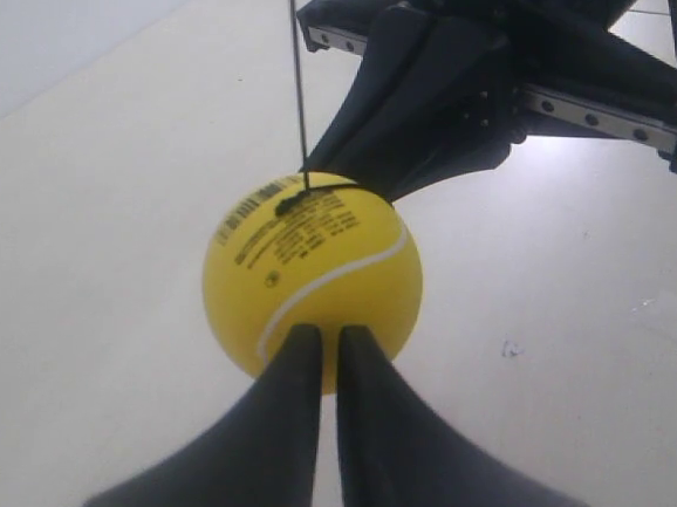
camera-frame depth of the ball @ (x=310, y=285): 0.13 metres.
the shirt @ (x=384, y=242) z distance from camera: No shirt in this image.
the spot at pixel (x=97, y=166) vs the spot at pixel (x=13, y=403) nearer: The spot at pixel (x=13, y=403).
